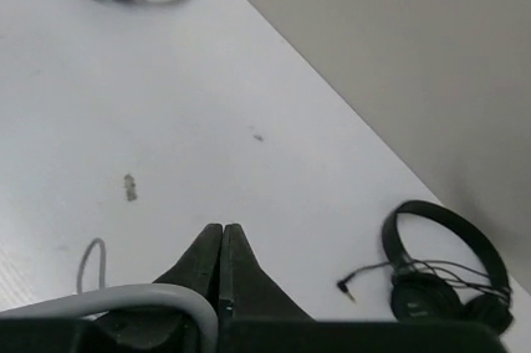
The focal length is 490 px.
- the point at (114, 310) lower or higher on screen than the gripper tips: lower
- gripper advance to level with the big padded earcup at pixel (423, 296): 14.0 cm
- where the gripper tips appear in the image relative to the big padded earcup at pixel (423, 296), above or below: above
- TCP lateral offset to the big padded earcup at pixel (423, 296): 18.8 cm to the right
